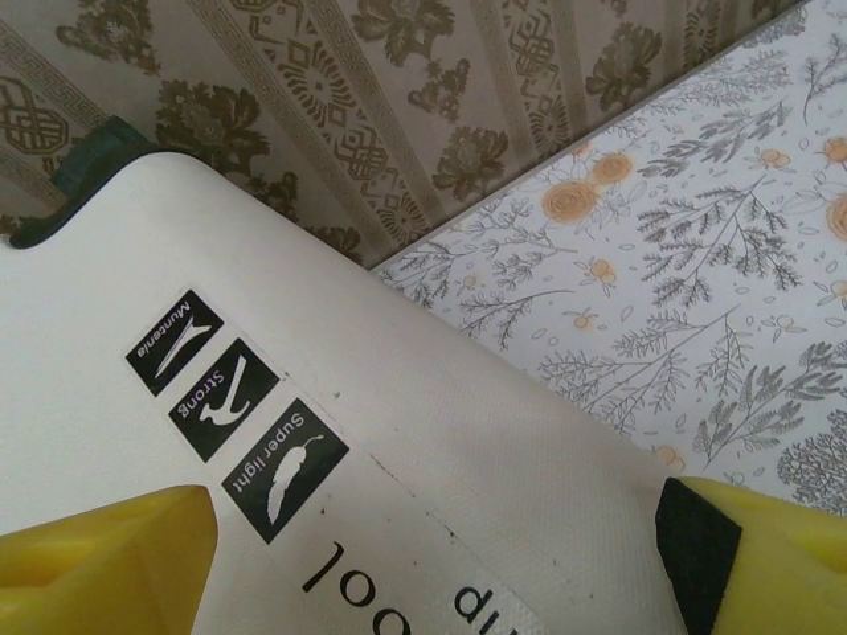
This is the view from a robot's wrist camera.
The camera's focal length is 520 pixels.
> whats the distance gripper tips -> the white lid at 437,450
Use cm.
1.7cm
